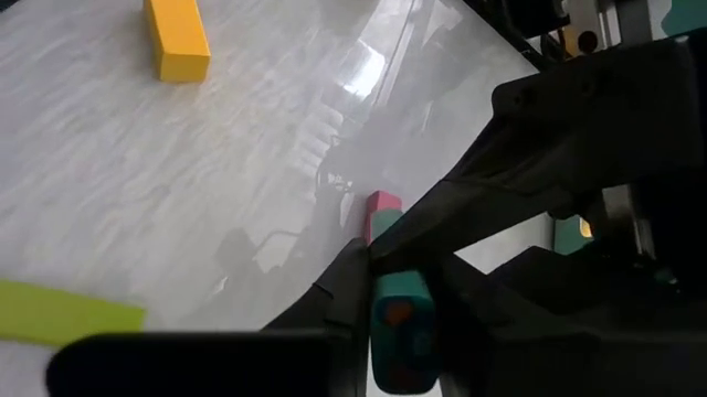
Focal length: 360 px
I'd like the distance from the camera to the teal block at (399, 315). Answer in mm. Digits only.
76
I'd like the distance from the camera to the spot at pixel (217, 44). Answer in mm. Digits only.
277
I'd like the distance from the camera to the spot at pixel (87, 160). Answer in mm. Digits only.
209
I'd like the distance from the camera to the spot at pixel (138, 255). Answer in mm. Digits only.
207
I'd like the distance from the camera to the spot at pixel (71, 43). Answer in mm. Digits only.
224
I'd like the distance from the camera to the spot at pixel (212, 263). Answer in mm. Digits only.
227
